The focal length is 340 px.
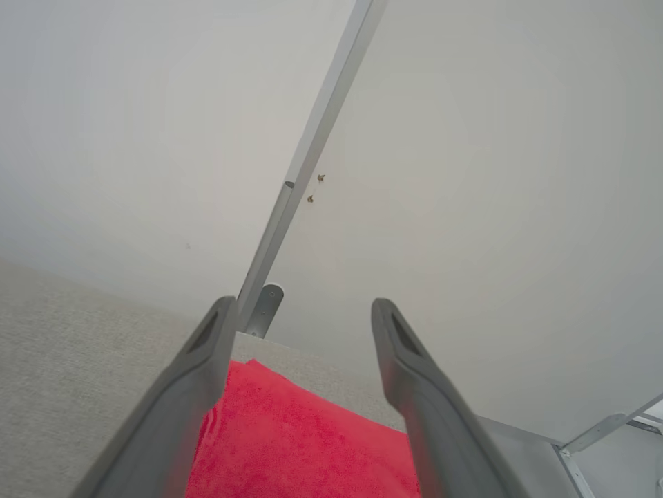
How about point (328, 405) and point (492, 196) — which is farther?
point (492, 196)

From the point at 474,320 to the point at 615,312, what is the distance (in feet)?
0.88

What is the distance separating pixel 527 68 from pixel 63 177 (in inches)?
24.67

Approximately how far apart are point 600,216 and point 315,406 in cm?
56.3

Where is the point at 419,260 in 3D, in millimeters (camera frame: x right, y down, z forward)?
(151, 20, 605)

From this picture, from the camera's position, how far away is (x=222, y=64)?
14.65 inches

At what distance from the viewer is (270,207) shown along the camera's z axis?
486 millimetres

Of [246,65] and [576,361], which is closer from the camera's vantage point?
[246,65]

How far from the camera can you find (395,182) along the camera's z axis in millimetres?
520

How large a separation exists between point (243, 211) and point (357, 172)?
0.574ft

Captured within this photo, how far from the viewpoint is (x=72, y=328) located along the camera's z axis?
0.27 meters

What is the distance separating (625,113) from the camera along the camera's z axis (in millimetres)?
492

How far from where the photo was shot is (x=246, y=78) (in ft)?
1.26

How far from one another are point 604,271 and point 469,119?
0.40 m

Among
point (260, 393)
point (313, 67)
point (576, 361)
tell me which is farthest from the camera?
point (576, 361)

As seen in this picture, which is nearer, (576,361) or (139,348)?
(139,348)

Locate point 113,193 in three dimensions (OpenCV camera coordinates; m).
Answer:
(-0.302, -0.077, 0.447)

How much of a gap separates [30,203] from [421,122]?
56.0 cm

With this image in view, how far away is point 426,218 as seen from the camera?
0.56m

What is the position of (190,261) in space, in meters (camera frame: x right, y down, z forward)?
(-0.221, 0.021, 0.519)

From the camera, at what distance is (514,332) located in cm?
71.5

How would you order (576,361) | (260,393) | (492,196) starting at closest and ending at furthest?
(260,393)
(492,196)
(576,361)

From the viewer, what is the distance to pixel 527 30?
426mm
